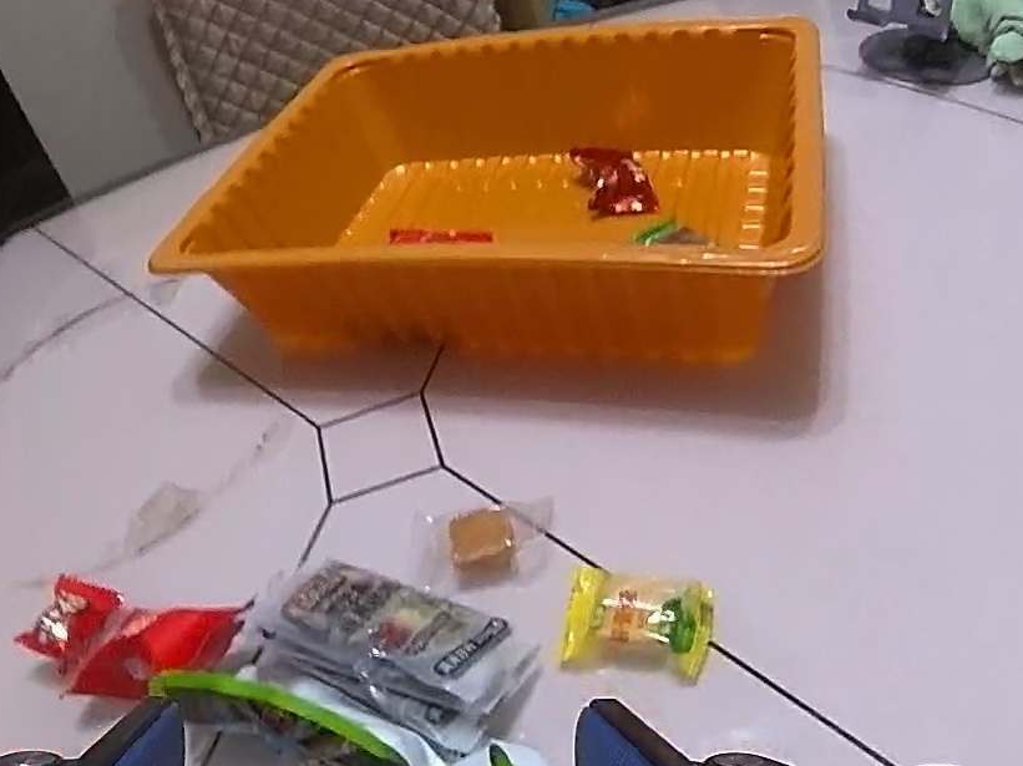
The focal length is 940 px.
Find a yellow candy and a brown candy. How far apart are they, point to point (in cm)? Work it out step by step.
Yellow candy: at (636, 614), depth ≈ 26.6 cm
Brown candy: at (481, 537), depth ≈ 30.5 cm
Gap across the image ≈ 4.7 cm
Depth gap = 30.5 - 26.6 = 3.9 cm
Total distance = sqrt(gap across the image^2 + depth gap^2) = sqrt(4.7^2 + 3.9^2) = 6.1 cm
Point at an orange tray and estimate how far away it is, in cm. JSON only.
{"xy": [505, 310], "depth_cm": 35.6}
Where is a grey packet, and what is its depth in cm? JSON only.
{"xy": [400, 634], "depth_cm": 27.0}
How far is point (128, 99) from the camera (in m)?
1.39
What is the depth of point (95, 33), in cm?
129.3
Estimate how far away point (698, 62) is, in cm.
41.1
